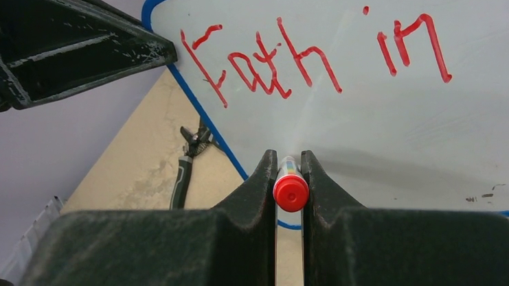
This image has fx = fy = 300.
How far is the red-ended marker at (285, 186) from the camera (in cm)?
9.7
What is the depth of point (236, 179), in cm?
35.2
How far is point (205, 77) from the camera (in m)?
0.193
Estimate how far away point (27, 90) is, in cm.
15.8
